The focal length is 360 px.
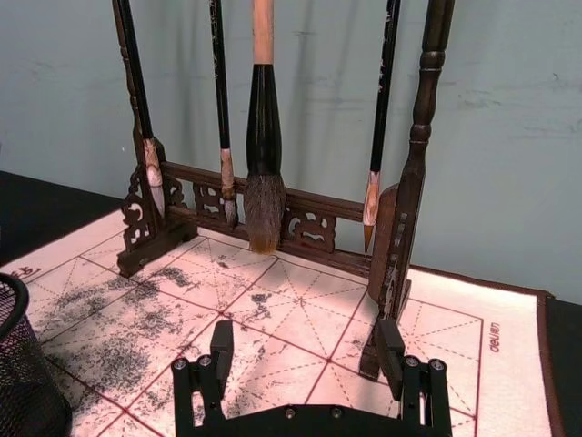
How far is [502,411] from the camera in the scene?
226mm

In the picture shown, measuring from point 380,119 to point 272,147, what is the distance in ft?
0.25

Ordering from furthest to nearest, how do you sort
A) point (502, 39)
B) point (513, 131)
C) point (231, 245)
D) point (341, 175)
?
point (231, 245) > point (341, 175) > point (513, 131) > point (502, 39)

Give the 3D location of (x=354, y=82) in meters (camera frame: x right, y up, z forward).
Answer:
(0.062, 0.128, 0.337)

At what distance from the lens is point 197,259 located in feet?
1.26

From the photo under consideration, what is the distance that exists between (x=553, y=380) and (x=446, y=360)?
69 mm

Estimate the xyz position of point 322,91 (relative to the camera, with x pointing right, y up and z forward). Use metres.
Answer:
(0.033, 0.125, 0.353)

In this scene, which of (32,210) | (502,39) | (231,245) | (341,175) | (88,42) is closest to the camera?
(502,39)

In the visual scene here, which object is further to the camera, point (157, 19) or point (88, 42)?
point (88, 42)

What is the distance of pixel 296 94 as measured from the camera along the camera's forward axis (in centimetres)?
36.5

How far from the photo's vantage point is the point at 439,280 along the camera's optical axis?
348mm

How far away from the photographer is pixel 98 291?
13.28 inches

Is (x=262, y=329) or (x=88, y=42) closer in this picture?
(x=262, y=329)

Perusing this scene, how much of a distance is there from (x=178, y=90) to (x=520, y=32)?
13.61 inches

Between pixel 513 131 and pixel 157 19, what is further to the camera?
pixel 157 19

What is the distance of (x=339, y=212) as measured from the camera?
26.3 centimetres

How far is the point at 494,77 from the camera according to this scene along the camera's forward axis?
0.29m

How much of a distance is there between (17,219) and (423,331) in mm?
510

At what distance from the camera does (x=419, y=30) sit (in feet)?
0.99

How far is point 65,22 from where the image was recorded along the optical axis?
1.489 ft

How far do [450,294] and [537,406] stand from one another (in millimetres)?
113

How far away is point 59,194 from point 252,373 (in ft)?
1.52

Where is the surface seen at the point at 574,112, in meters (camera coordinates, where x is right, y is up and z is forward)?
(0.224, 0.084, 0.279)
